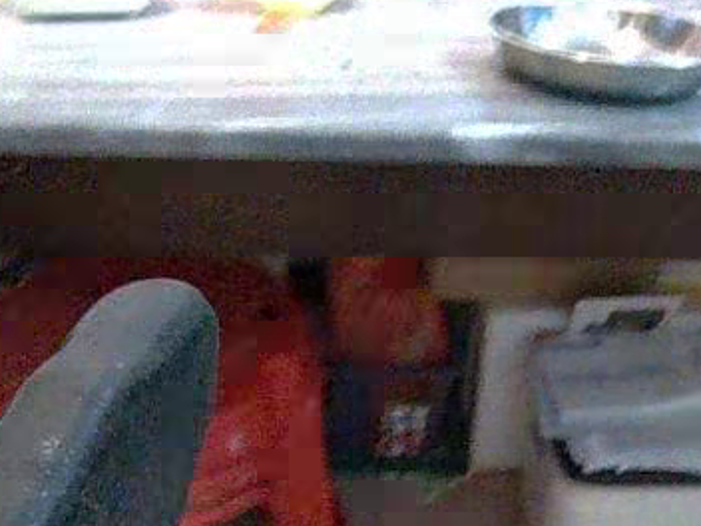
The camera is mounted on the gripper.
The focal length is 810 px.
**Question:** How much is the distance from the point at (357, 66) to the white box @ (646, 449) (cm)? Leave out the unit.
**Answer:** 56.0

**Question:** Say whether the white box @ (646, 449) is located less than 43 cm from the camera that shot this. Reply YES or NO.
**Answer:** NO

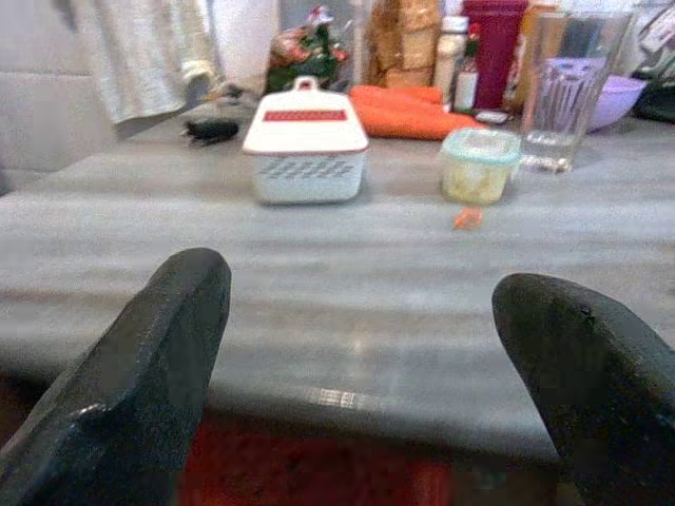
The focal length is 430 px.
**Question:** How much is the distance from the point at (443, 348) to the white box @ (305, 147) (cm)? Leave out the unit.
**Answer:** 19.3

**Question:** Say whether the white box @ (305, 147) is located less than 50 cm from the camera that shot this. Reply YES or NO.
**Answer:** YES

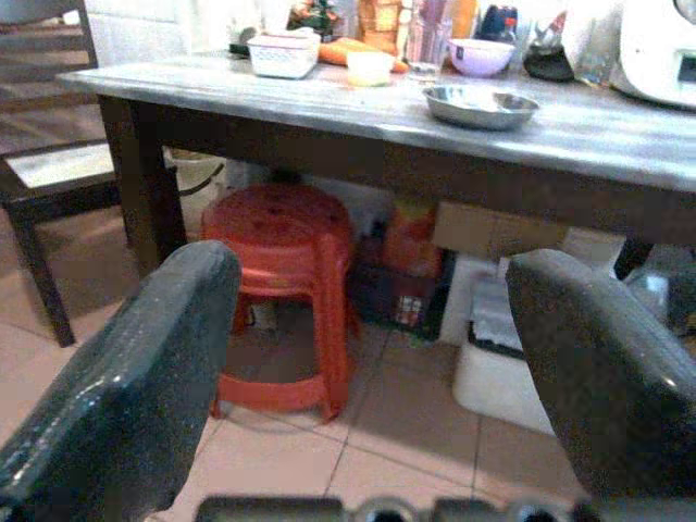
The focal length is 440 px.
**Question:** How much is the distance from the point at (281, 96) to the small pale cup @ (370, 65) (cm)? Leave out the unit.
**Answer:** 18.6

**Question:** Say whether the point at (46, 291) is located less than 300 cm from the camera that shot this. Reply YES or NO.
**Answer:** YES

